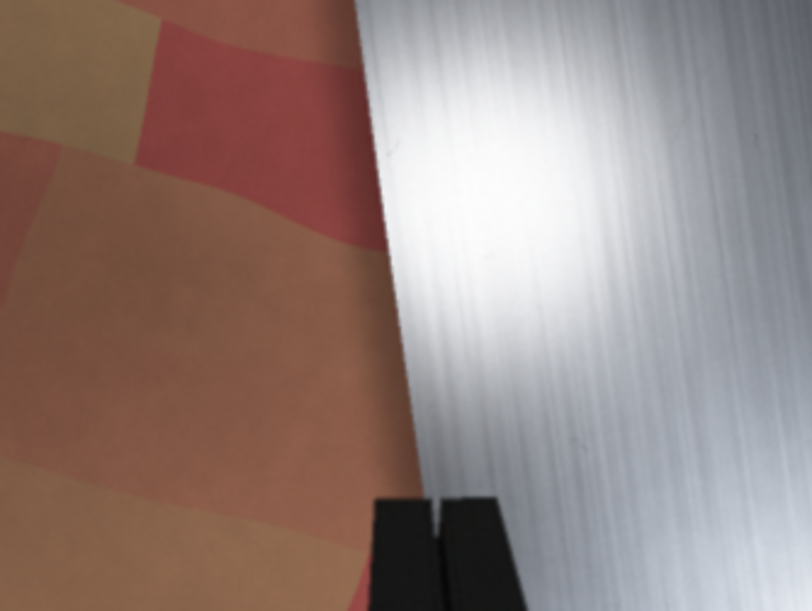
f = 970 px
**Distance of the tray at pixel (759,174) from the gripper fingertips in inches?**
3.6in

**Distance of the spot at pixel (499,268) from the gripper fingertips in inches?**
2.6in

